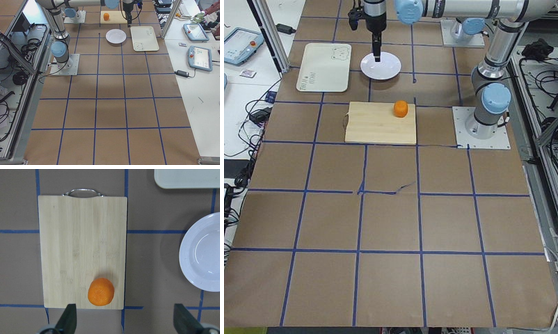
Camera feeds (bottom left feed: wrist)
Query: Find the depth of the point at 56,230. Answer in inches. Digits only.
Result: 17.8
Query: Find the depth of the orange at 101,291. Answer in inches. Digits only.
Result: 16.3
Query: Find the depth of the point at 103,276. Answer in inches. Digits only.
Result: 18.8
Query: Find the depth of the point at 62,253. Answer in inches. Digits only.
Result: 18.3
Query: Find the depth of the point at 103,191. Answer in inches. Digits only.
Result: 17.2
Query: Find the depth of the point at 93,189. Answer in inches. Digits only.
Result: 17.2
